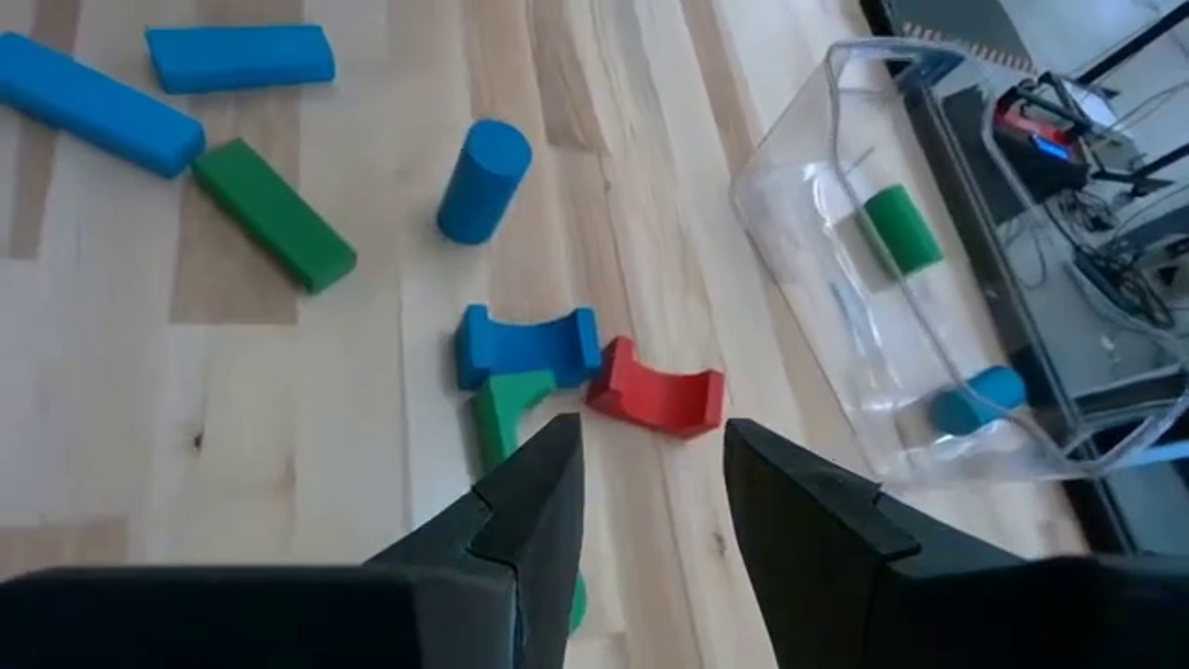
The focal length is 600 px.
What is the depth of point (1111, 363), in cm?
224.1
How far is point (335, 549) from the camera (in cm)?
23.1
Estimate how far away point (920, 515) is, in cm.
6.7
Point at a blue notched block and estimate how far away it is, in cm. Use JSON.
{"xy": [496, 346], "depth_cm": 27.7}
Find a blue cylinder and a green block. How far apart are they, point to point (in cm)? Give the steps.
Blue cylinder: pixel (496, 151), depth: about 25.9 cm
Green block: pixel (236, 177), depth: about 25.6 cm
Difference across the image: about 11.3 cm
Depth difference = 25.9 - 25.6 = 0.3 cm
Distance = sqrt(difference across the image^2 + depth difference^2) = sqrt(11.3^2 + 0.3^2) = 11.3 cm
